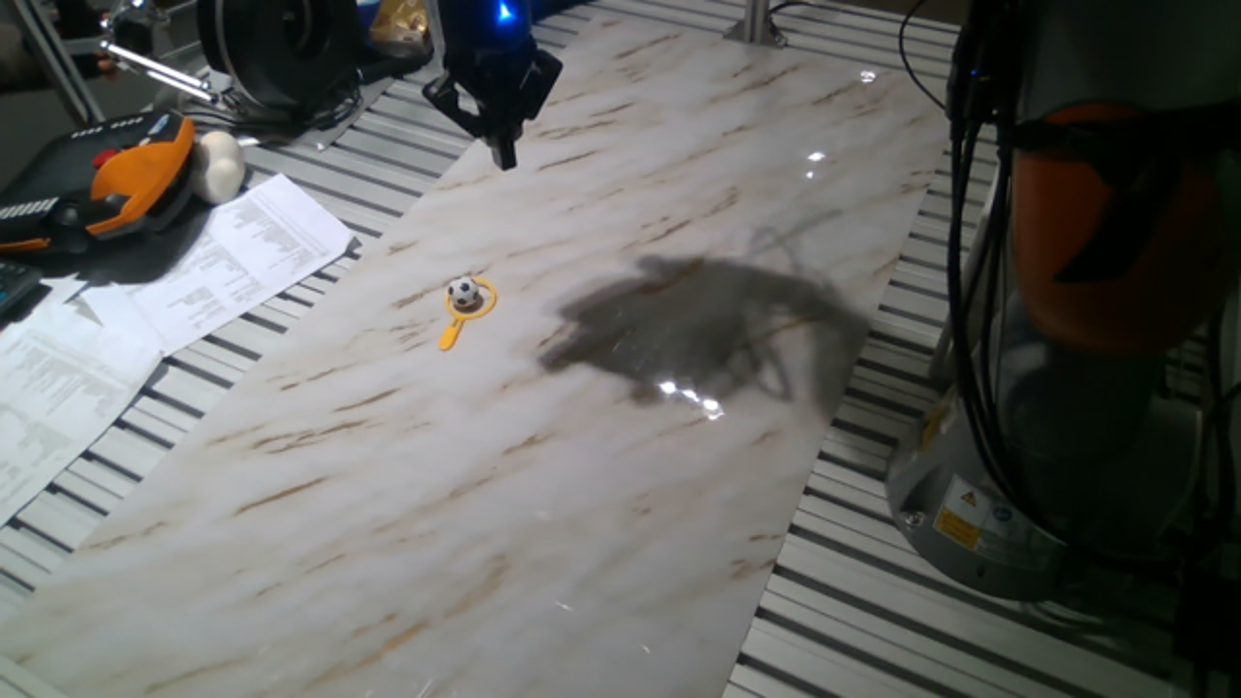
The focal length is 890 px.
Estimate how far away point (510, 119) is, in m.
0.800
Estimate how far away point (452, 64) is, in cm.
74.2
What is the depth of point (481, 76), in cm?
75.1
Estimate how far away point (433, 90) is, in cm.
75.3
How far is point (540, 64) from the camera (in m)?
0.792
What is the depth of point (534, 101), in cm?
80.2
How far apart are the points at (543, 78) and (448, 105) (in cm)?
9.2
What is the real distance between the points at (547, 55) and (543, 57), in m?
0.004
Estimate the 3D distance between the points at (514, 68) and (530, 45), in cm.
2.5
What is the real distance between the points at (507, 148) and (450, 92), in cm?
8.5
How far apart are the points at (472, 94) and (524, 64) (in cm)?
5.3
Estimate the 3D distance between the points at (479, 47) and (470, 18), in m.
0.024
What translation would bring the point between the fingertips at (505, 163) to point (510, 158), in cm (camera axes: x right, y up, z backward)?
0.7, 0.3, 1.0
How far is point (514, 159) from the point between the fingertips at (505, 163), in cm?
1.4
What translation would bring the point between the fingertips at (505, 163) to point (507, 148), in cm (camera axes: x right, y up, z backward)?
0.3, 1.2, 1.1
